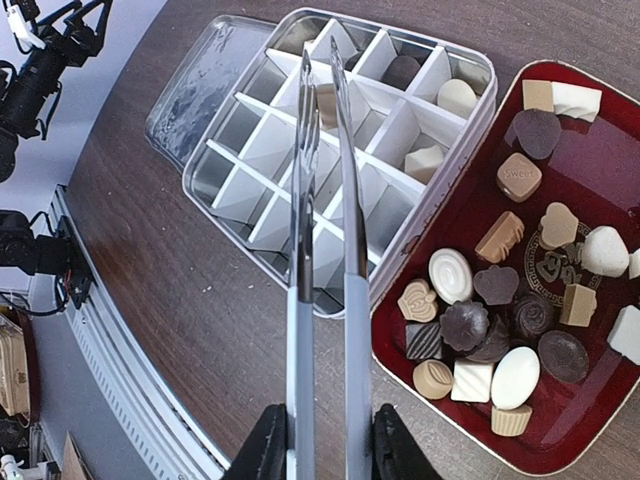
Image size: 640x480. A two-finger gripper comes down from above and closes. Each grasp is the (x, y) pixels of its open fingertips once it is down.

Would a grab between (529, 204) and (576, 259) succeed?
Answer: Yes

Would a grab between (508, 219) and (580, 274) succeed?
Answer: No

